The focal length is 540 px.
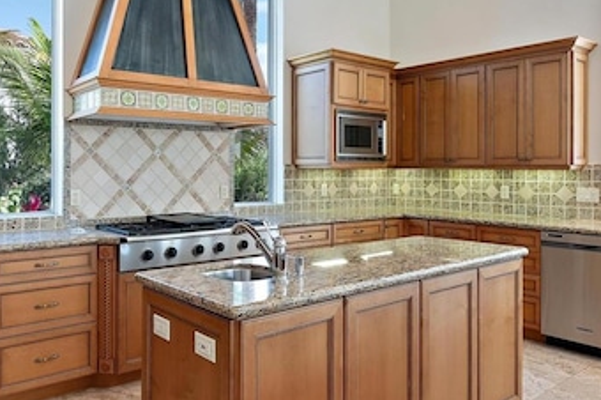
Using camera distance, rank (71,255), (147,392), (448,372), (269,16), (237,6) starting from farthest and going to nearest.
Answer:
(269,16) → (237,6) → (71,255) → (448,372) → (147,392)

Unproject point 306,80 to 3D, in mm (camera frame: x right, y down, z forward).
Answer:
(44, -1122, 5076)

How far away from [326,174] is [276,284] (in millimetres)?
3610

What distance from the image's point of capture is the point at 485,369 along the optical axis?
2.66 metres

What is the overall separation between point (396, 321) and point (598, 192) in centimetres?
320

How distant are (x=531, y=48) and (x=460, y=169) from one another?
1.27 meters

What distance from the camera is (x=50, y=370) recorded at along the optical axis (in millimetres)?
3077

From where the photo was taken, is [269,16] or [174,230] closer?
[174,230]

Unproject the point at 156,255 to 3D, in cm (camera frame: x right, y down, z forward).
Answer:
(-91, 35, 336)

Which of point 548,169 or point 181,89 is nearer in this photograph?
point 181,89

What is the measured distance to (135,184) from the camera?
404cm

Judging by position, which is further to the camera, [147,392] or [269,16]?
[269,16]

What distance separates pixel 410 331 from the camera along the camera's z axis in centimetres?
223

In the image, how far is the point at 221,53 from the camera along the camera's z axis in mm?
3878

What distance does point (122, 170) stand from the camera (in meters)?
3.97

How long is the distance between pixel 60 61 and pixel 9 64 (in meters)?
0.34

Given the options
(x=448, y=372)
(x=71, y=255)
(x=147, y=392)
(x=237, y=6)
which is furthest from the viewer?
(x=237, y=6)

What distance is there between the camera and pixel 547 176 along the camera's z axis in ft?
16.2

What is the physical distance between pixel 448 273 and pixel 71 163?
2.67 meters

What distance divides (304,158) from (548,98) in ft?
6.88

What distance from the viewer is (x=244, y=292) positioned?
71.2 inches

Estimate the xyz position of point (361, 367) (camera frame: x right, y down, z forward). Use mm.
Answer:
(218, 615, 2043)

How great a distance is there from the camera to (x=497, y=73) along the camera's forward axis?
4853mm
